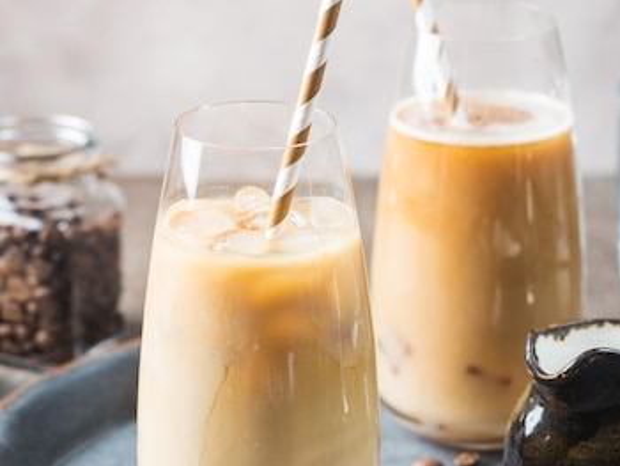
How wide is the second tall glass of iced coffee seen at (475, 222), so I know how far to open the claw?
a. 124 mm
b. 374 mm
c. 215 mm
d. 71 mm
d
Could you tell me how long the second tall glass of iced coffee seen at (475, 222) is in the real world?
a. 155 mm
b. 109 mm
a
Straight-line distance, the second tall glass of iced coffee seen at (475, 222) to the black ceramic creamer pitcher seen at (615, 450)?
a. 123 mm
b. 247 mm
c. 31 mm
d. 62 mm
a
